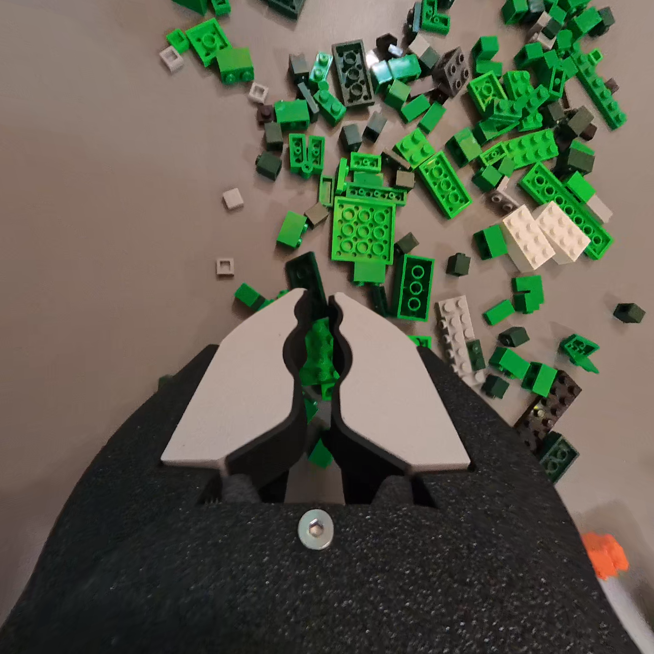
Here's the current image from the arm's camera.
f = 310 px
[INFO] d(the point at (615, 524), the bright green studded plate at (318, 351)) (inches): 8
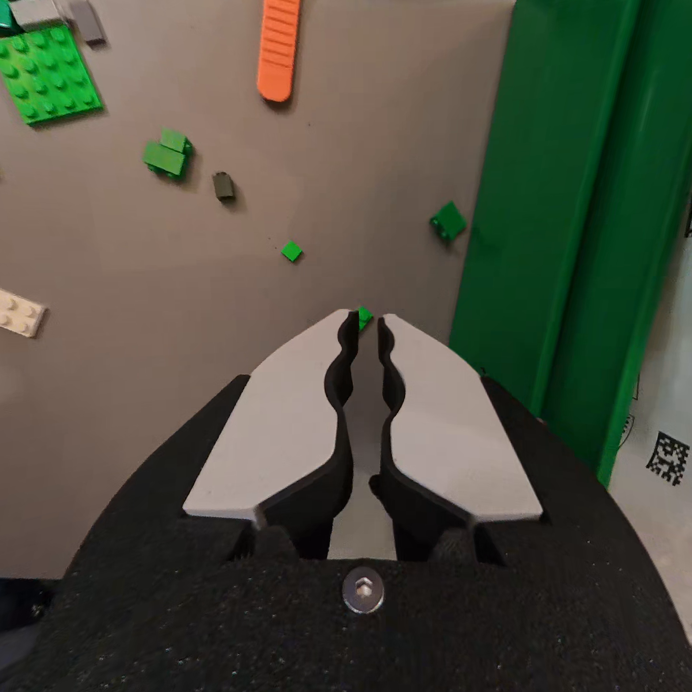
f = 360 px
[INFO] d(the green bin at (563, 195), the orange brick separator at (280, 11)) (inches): 6
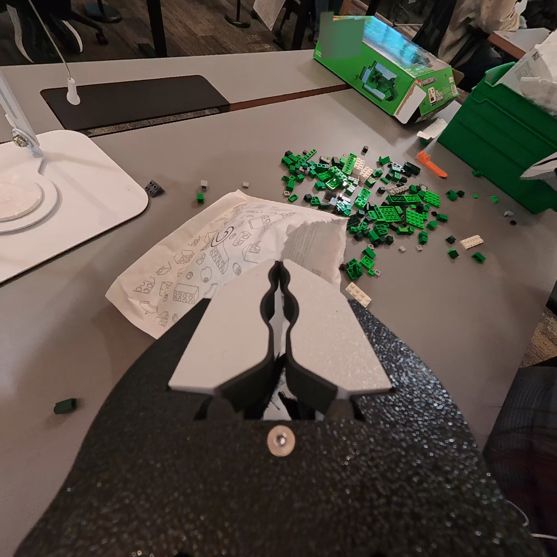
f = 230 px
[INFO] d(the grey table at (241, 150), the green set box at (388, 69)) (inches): 16
